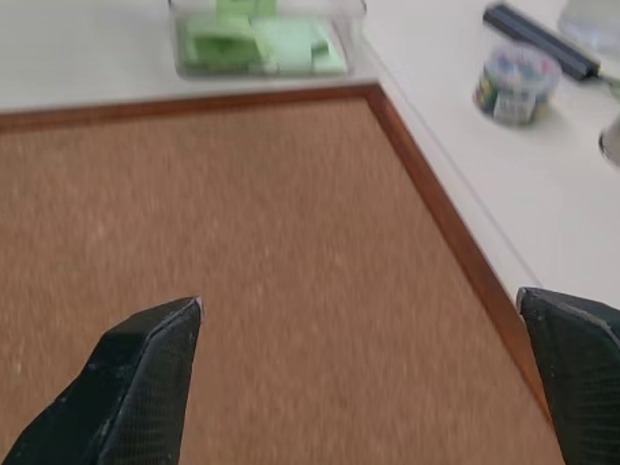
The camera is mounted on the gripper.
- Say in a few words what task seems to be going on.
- Unclear; no task is evident
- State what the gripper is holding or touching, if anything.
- The gripper does not appear to be holding anything; its fingers are open and apart.
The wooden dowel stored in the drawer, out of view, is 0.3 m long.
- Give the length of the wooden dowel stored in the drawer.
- 0.3 m
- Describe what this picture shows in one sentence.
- A brown, speckled board with a darker reddish-brown frame lies on a white surface between two dark gripper fingers, with a clear container of green items behind it and a small round tub and a dark elongated object to the right.
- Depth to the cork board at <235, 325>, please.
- Around 26.8 cm
